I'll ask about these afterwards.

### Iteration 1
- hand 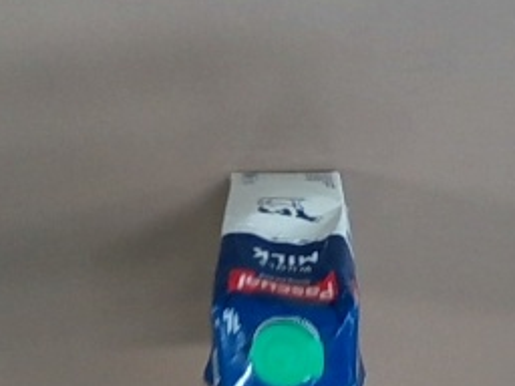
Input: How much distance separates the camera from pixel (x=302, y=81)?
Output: I'd estimate 20.7 inches.

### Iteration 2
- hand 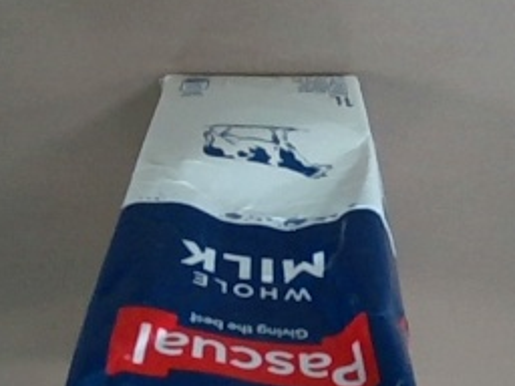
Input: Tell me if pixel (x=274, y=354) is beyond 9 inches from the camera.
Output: no
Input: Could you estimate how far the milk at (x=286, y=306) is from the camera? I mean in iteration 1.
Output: I'd estimate 14.4 inches.
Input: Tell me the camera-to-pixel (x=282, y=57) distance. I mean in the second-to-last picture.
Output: Looks like 20.6 inches.
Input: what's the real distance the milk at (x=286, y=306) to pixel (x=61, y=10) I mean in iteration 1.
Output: The distance is about 10.5 inches.
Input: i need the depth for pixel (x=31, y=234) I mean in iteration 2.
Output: It's 13.2 inches away.
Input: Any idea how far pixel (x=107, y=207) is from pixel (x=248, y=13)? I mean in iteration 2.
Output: ~3.9 inches
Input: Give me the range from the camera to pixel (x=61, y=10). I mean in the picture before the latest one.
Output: 20.3 inches.
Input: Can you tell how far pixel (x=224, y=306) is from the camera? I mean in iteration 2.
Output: About 6.6 inches from the camera.
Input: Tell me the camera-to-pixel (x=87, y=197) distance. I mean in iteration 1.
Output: 21.7 inches from the camera.
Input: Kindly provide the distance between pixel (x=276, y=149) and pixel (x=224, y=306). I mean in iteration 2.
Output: Roughly 3.2 inches in a straight line.
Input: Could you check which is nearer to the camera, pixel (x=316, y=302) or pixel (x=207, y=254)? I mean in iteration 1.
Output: Pixel (x=316, y=302) is closer to the camera.
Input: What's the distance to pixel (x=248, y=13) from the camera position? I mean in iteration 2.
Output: Maybe 11.8 inches.
